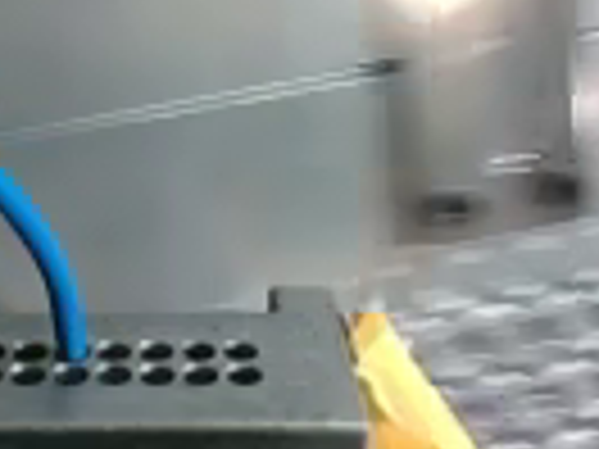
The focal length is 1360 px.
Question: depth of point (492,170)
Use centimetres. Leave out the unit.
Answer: 37.7

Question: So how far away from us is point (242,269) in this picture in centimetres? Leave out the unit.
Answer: 37.1

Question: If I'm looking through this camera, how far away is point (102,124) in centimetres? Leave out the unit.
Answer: 35.3

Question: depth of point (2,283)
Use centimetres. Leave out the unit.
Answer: 35.5

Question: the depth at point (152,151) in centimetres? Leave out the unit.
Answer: 35.8

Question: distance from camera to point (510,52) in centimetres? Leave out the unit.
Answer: 37.1

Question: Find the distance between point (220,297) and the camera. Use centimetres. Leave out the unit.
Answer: 37.1

